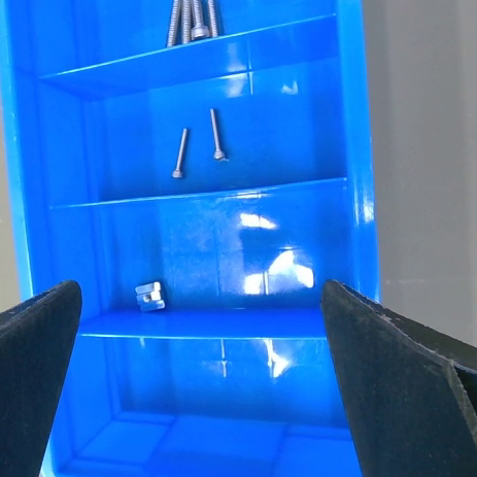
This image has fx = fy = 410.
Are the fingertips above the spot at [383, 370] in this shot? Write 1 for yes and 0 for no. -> 1
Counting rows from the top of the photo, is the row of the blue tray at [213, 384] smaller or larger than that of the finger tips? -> larger
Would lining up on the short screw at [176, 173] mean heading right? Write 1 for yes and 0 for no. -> 0
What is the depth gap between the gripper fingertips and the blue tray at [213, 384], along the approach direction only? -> approx. 0.024 m
